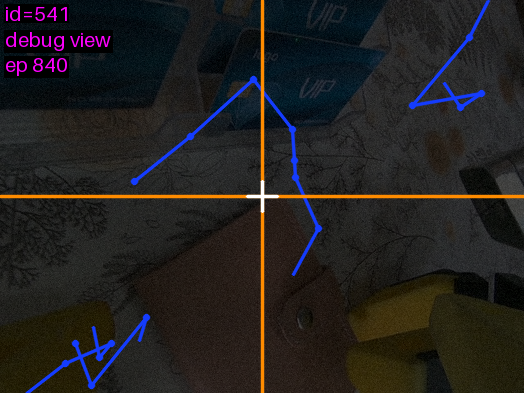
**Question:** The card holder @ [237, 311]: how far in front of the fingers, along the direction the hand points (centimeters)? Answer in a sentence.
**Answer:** The card holder @ [237, 311] lies ahead of the gripper tips, along the gripper axis, by 2.5 cm.

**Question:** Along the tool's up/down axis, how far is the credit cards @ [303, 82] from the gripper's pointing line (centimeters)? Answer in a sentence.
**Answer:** The gripper's vertical error to the credit cards @ [303, 82], expressed in its own frame, is 5.5 cm up.

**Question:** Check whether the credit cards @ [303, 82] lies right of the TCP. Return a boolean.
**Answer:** True

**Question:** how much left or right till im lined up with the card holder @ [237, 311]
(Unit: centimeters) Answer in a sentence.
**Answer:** The side-to-side move that centers the gripper on the card holder @ [237, 311] is 1.3 cm left.

